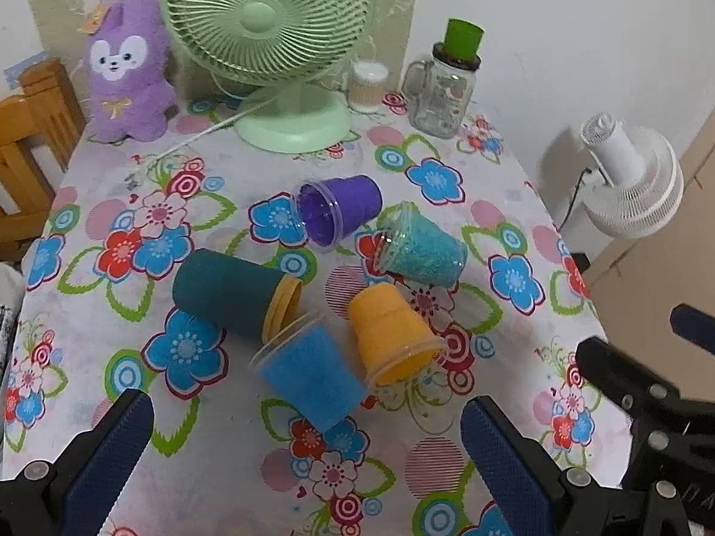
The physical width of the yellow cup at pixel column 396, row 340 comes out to 2 inches.
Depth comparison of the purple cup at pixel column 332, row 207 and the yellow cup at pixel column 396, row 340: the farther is the purple cup.
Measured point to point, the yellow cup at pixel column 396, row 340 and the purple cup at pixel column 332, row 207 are 6 inches apart.
